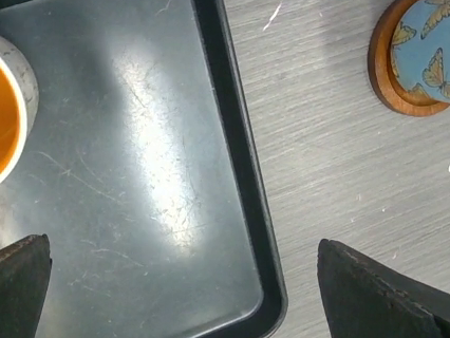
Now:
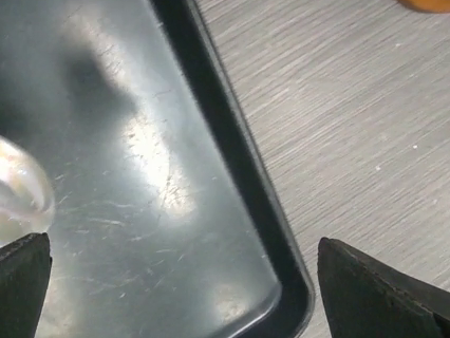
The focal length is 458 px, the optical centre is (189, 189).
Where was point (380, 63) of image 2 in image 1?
[364, 143]
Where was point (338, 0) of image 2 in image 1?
[339, 94]
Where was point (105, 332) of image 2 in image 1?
[126, 299]
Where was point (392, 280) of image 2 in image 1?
on the gripper
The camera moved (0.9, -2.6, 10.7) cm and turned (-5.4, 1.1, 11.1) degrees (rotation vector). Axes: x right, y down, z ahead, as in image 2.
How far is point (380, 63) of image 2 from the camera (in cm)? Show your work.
Same point in image 1: (364, 143)
Lens distortion: small
Corrected for the turn = (364, 143) rotated by (5.4, -1.1, -11.1) degrees = (341, 67)
Disparity in x = 341 - 380 = -39 px
Pixels from centre = 341 - 189 = 152 px
Depth = (focal length * move right - pixels from centre * move ahead) / disparity = (458 * 0.9 - 152 * 10.7) / (-39) = (412.2 - 1626.4) / (-39) = -1214.2 / (-39) = 31.1 cm
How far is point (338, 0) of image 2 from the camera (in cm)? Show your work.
Same point in image 1: (339, 94)
Lens distortion: small
Corrected for the turn = (339, 94) rotated by (5.4, -1.1, -11.1) degrees = (308, 22)
Disparity in x = 308 - 338 = -30 px
Pixels from centre = 308 - 189 = 119 px
Depth = (focal length * move right - pixels from centre * move ahead) / disparity = (458 * 0.9 - 119 * 10.7) / (-30) = (412.2 - 1273.3) / (-30) = -861.1 / (-30) = 28.7 cm
